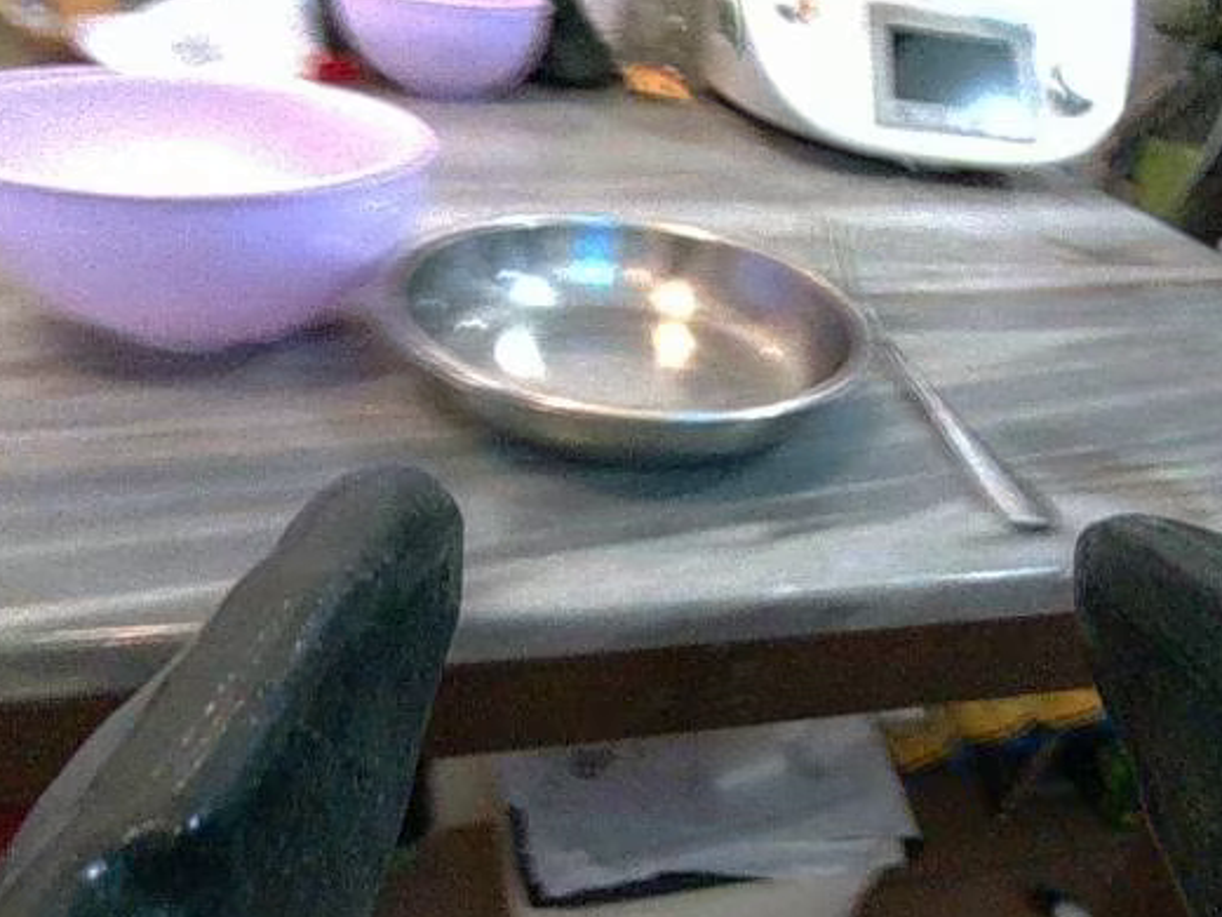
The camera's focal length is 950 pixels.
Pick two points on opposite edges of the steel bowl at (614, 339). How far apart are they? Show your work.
True span: about 15.3 cm
Edges: (373, 310), (860, 369)
Span in the image = sqrt((860 - 373)^2 + (369 - 310)^2) = 491 px
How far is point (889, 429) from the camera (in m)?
0.33
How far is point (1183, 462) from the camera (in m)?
0.35
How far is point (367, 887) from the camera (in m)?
0.08
